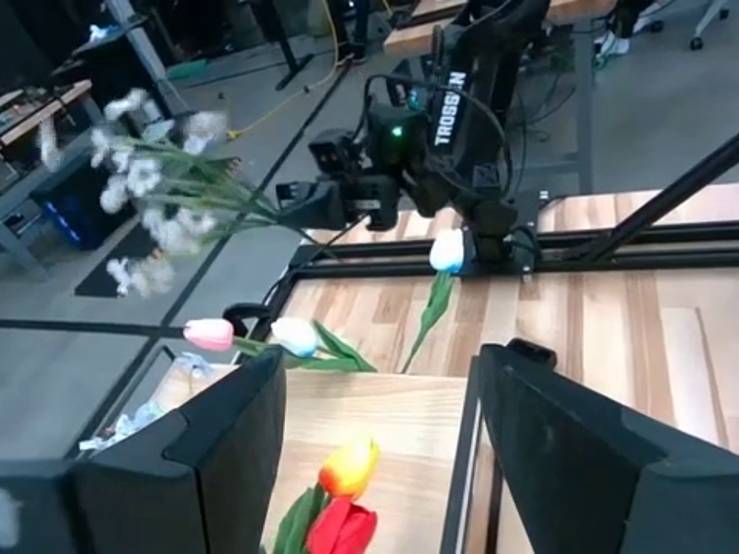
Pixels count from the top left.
1. Measuring the gap starting at the gripper and ending at the pink tulip @ (208, 333), which direction would the ruler point, from the camera's view, left or right?
left
2. Which way do you tap the bloom @ (294, 331), left or right in this view, to open the gap between it and the leaf @ (438, 300)?
left
3. After a 180-degree roll of the camera about its lens axis, is the pink tulip @ (208, 333) pictured to the right or left of the leaf @ (438, 300)?
right
